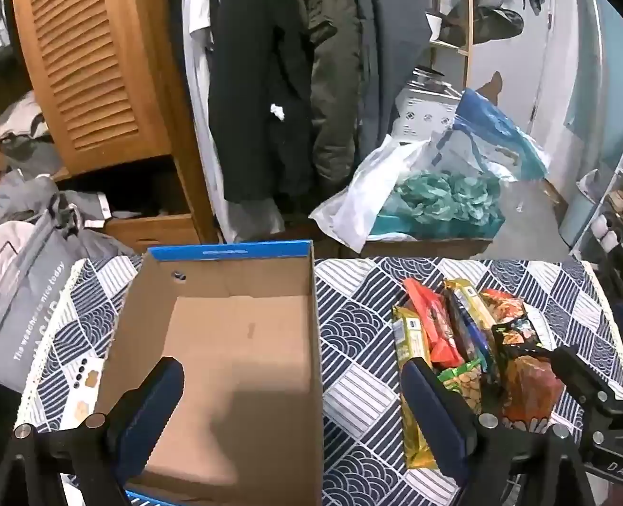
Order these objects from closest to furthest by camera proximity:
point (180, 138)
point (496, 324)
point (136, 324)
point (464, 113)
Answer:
point (136, 324) < point (496, 324) < point (464, 113) < point (180, 138)

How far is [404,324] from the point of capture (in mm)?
357

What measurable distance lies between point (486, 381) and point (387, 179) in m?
0.42

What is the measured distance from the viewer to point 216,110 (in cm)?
51.4

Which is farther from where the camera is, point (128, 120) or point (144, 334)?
point (128, 120)

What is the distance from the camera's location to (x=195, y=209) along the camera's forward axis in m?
0.79

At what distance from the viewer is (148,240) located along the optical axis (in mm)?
848

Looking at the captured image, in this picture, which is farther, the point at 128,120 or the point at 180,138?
the point at 180,138

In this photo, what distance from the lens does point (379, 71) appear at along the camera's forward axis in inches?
18.54

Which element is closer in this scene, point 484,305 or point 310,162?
point 484,305

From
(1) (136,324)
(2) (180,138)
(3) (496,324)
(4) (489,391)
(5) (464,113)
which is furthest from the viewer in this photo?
(2) (180,138)

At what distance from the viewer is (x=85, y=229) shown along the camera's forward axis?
75.1 cm

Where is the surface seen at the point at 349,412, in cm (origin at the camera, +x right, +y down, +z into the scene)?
(4.8, 18.7, 30.7)

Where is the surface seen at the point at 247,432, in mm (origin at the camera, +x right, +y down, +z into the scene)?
(-73, 211, 290)

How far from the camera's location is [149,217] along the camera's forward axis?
2.640ft

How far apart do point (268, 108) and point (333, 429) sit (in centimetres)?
56.3

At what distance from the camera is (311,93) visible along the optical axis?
0.50 metres

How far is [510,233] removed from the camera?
3.590 feet

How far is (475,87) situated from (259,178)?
147.2cm

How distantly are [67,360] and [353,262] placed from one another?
1.670 feet

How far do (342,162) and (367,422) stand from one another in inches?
18.36

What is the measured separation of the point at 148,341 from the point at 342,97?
1.650 ft

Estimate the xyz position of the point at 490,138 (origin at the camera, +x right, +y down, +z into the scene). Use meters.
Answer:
(0.349, -0.229, 0.457)
